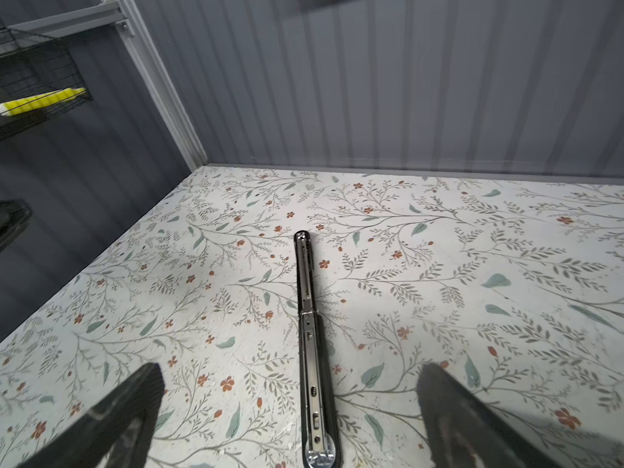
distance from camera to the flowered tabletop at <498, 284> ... 0.340 meters
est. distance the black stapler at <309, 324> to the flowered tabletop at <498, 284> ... 0.234 meters
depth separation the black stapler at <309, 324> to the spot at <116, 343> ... 0.063 meters
